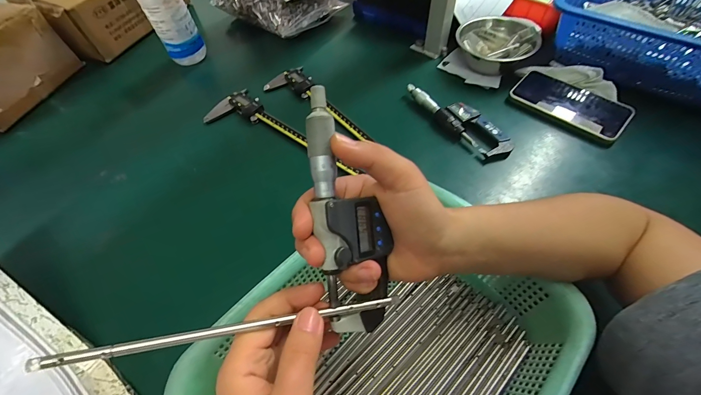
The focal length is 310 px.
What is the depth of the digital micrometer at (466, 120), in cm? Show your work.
Edges: (410, 84), (504, 158)
Actual size ~ 17.7 cm
Size in the image = sqrt((504 - 410)**2 + (158 - 84)**2) = 120 px
Depth = focal length * actual size / size in the image = 310 * 17.7 / 120 = 45.7 cm
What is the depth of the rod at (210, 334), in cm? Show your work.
Edges: (25, 367), (398, 299)
Actual size ~ 21.7 cm
Size in the image = sqrt((398 - 25)**2 + (367 - 299)**2) = 379 px
Depth = focal length * actual size / size in the image = 310 * 21.7 / 379 = 17.7 cm
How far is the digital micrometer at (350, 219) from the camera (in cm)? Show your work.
Edges: (322, 85), (370, 333)
Actual size ~ 15.9 cm
Size in the image = sqrt((370 - 322)**2 + (333 - 85)**2) = 253 px
Depth = focal length * actual size / size in the image = 310 * 15.9 / 253 = 19.5 cm
